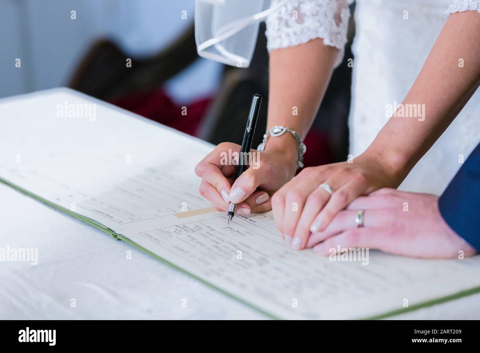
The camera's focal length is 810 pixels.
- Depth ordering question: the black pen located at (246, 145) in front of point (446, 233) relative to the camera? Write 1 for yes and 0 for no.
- 0
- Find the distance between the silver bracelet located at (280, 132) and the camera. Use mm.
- It's about 881 mm away.
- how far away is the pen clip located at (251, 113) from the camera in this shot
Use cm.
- Somewhere near 80.4 cm.
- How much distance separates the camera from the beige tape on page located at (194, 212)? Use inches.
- Somewhere near 30.1 in.
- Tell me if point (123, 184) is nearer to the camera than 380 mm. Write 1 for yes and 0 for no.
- 0
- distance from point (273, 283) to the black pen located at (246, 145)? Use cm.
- roughly 20.1 cm
